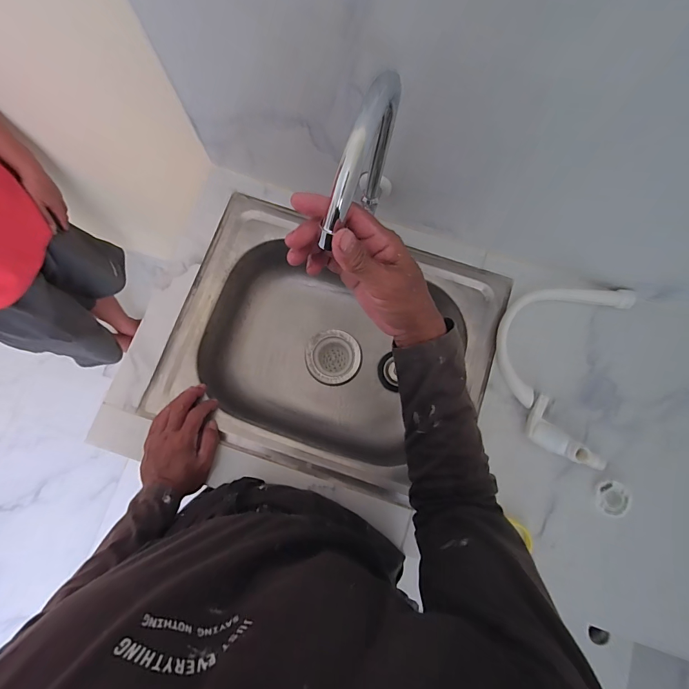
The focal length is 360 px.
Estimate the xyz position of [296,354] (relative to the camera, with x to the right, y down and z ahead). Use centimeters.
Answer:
(-9.5, 2.0, 71.1)

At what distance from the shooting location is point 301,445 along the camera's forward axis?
0.562 m

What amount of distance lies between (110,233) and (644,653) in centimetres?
168.2

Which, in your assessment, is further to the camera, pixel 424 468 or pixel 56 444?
pixel 56 444

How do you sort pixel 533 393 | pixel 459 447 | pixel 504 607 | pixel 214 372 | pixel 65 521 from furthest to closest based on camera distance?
pixel 65 521
pixel 214 372
pixel 533 393
pixel 459 447
pixel 504 607

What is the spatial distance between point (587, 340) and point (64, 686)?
69.2 centimetres

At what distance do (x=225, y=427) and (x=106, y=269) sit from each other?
815 millimetres

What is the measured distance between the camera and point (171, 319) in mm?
587

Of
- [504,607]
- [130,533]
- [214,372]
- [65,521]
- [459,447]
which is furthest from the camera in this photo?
[65,521]

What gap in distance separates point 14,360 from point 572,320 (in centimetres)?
203.2

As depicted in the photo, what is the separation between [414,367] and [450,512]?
0.149 metres

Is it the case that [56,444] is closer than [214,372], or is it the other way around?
[214,372]

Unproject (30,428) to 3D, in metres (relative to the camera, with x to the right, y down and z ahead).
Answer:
(-1.295, 0.345, 1.480)

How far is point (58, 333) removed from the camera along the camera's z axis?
35.74 inches

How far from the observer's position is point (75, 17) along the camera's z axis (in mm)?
773

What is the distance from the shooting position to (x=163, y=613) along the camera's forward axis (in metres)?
0.225

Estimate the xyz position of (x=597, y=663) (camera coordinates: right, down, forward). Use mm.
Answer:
(506, 637, 717)

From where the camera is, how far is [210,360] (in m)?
0.673

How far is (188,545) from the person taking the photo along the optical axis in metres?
0.301

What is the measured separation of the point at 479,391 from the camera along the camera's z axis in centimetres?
57.4

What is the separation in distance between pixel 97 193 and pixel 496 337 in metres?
1.177

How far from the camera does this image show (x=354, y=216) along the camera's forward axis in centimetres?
30.1

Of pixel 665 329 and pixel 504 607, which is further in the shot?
pixel 665 329
